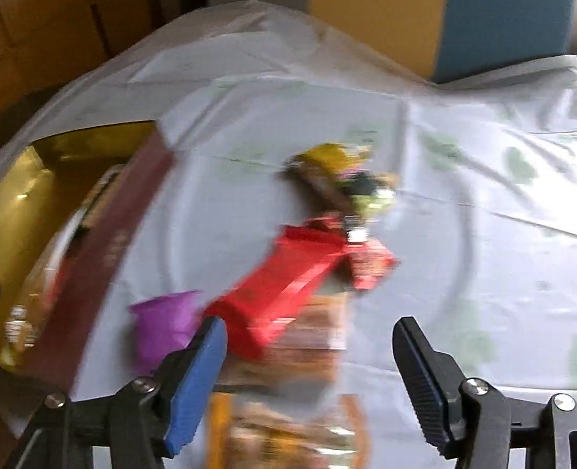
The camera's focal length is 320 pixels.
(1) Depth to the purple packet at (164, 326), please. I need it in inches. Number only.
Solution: 7.8
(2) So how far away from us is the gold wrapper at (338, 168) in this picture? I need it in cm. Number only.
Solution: 27.7
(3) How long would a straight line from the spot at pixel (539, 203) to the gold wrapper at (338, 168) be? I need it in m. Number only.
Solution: 0.226
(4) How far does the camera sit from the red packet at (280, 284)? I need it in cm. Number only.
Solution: 21.3
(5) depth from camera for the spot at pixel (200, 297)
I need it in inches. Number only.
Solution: 9.6
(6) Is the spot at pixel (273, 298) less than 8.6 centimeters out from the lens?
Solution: no
